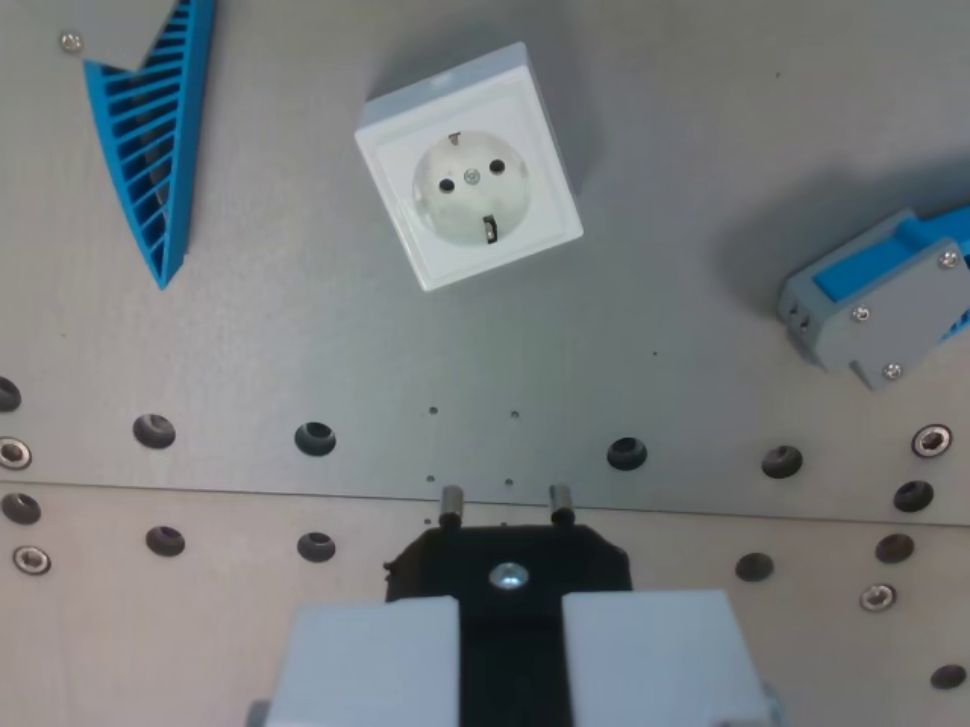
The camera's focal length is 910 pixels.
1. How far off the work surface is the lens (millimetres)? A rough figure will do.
around 351 mm
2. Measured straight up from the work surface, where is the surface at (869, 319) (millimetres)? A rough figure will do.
around 42 mm
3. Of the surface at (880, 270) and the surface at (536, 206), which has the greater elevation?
the surface at (536, 206)
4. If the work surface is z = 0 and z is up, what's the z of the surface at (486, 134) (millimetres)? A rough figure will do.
around 47 mm
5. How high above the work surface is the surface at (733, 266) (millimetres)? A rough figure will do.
around 0 mm
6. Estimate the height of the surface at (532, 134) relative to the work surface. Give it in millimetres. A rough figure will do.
around 49 mm
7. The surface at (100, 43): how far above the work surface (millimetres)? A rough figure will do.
around 41 mm
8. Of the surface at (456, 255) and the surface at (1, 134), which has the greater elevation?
the surface at (456, 255)
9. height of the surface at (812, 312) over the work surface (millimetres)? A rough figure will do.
around 32 mm
